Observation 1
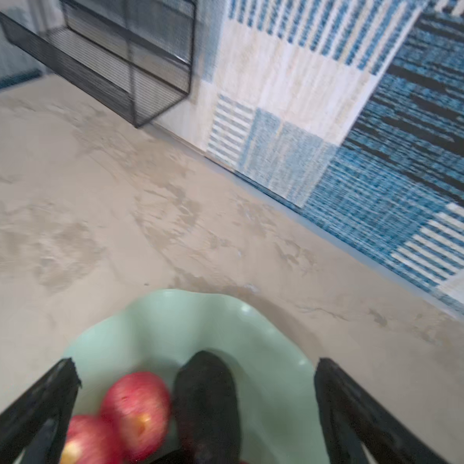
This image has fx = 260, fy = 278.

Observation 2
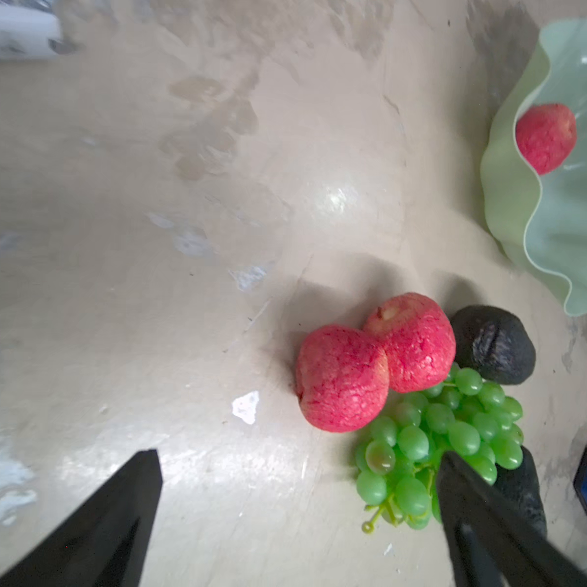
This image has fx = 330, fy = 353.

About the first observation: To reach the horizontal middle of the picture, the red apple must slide right.
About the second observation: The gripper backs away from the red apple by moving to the left.
